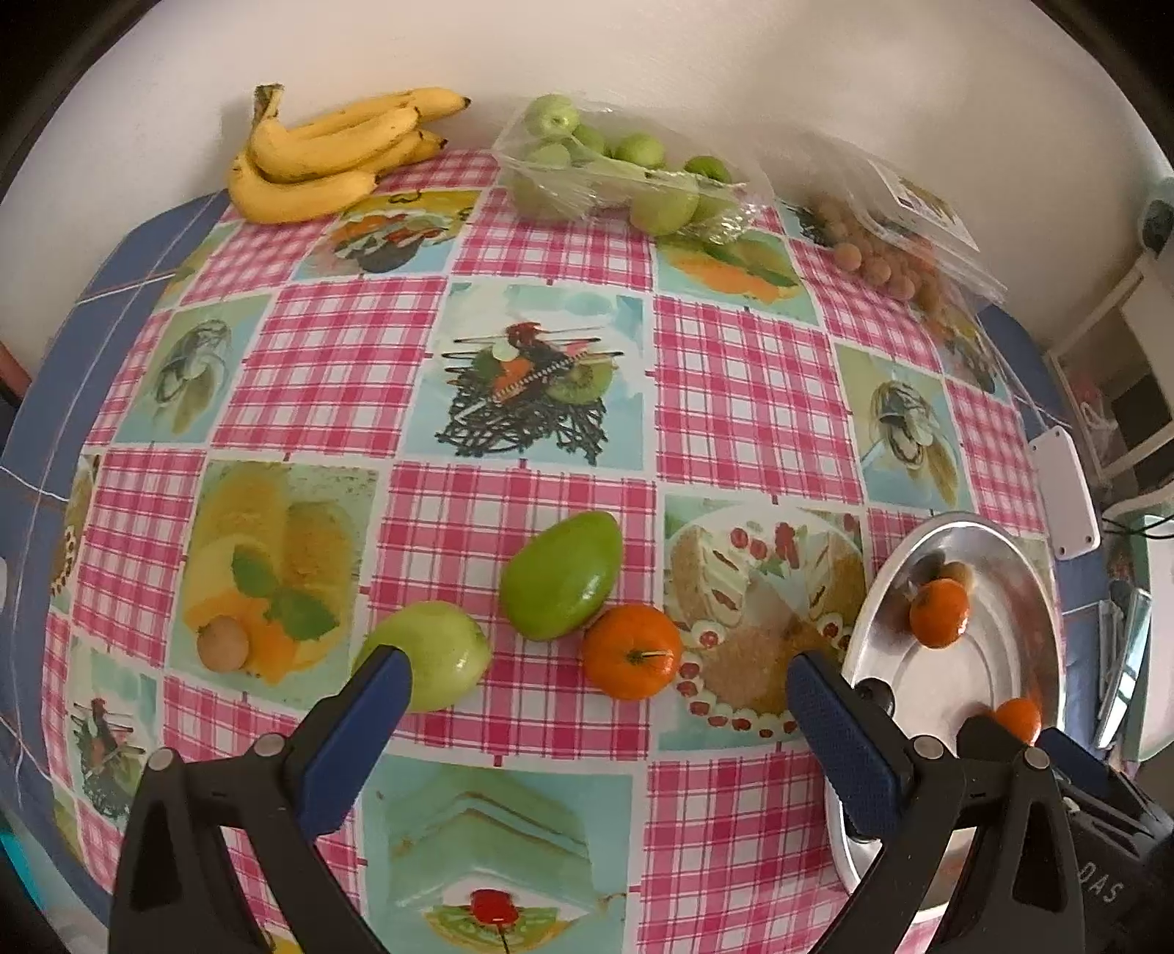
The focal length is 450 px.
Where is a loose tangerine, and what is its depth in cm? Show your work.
Location: (633, 650)
Opposite edges: (597, 688), (667, 618)
Apparent size = sqrt((667 - 597)^2 + (688 - 618)^2) = 99 px
Actual size: about 3.7 cm
Distance = focal length * actual size / apparent size = 450 * 3.7 / 99 = 16.8 cm
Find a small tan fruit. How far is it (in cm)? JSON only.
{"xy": [224, 643], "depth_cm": 13.7}
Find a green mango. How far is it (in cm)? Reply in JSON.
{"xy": [562, 584], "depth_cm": 15.5}
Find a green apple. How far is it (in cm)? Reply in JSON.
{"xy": [434, 655], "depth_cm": 14.0}
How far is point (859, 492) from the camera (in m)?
0.221
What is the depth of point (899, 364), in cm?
26.2
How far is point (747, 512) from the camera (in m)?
0.207
